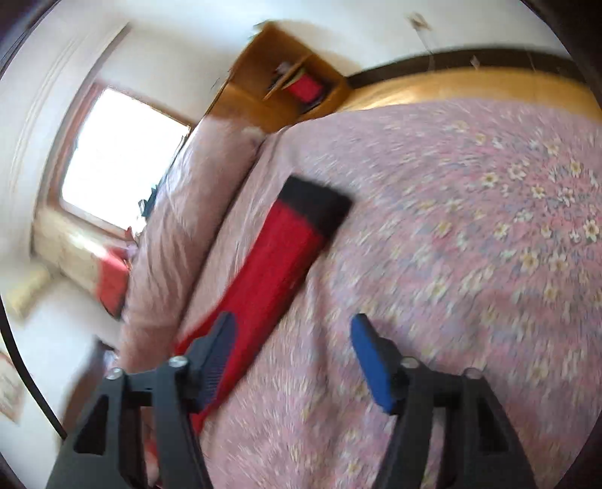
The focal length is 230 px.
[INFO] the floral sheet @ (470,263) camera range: 8.6 cm
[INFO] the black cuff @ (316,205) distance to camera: 18.9 cm
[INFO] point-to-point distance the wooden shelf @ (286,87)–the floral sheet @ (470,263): 175.5 cm
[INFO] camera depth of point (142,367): 48.7 cm
